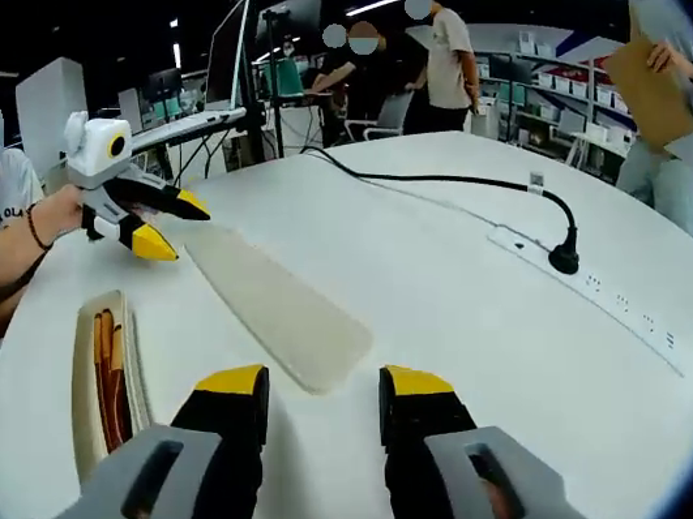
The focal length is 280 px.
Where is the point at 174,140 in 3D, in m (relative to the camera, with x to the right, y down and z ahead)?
(-0.303, -0.210, 0.382)

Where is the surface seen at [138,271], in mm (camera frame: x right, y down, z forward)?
(-219, 17, 231)

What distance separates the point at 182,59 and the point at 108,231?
5.132 metres

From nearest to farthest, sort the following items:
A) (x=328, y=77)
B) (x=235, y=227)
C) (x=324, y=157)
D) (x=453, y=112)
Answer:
(x=235, y=227), (x=324, y=157), (x=453, y=112), (x=328, y=77)

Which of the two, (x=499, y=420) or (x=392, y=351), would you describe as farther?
(x=392, y=351)

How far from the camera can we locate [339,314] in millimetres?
190

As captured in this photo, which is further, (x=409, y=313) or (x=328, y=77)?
(x=328, y=77)

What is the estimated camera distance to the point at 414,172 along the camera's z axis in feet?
1.442

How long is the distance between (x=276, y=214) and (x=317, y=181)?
120mm

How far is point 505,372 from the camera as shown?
140 millimetres

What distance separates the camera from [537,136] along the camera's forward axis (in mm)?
3252

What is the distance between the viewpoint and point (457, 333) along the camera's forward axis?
0.170 meters

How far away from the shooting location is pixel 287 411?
0.130m

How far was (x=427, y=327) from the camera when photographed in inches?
6.95

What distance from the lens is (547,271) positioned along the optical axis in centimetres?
21.2

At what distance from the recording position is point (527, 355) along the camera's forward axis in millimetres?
147

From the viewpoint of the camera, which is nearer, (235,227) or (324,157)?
(235,227)

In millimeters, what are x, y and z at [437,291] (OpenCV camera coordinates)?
(71, 25, 205)

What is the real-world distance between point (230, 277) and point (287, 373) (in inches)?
4.48

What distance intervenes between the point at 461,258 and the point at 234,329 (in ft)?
0.656

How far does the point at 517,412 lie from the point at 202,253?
0.300 metres

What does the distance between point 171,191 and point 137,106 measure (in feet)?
16.686

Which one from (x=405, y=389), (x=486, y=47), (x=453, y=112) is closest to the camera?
(x=405, y=389)
